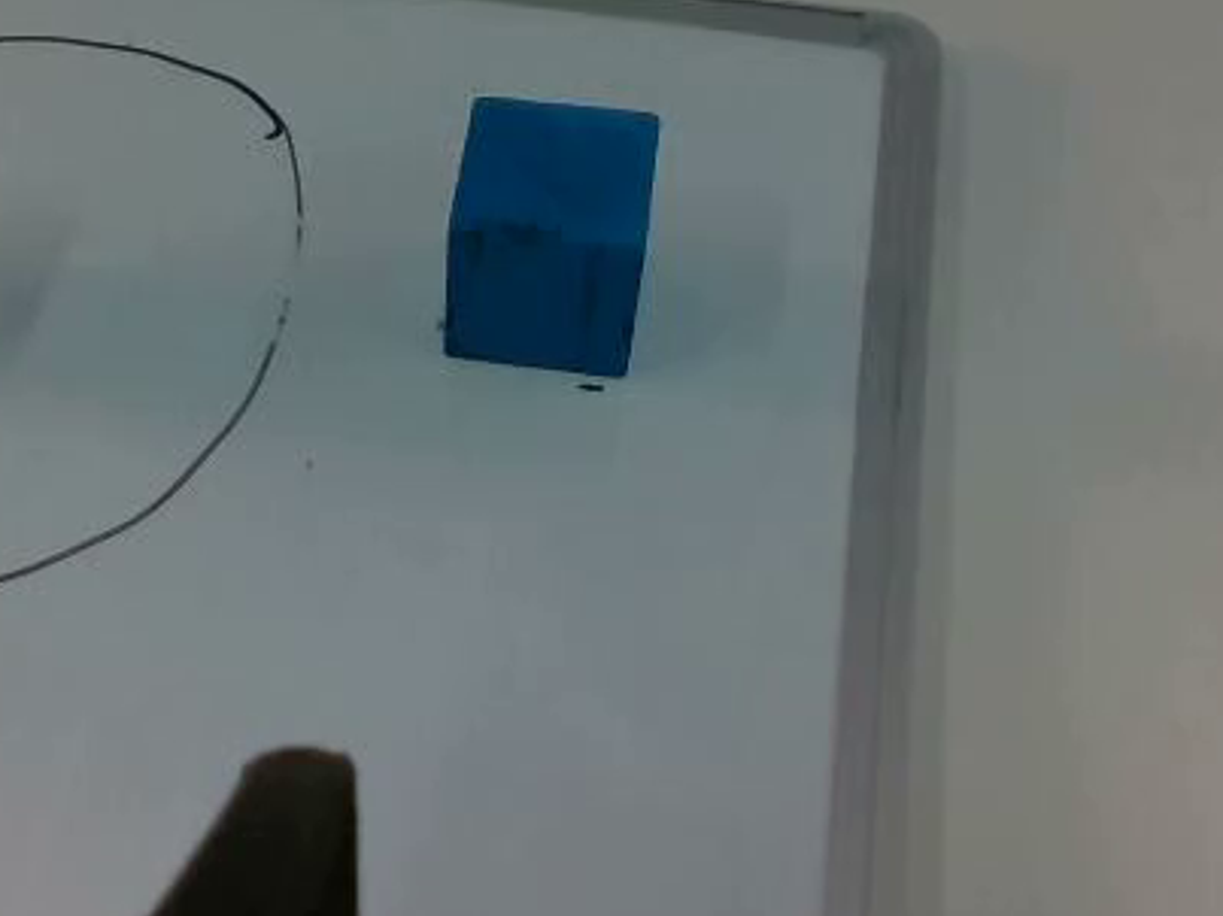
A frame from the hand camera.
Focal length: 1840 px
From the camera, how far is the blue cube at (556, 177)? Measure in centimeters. 45.9 cm
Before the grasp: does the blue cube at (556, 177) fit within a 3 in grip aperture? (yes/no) yes
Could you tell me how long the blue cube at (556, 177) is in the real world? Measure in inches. 2.6 in
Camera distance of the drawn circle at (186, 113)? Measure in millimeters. 552 mm
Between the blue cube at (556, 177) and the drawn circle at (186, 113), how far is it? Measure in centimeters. 14.3 cm
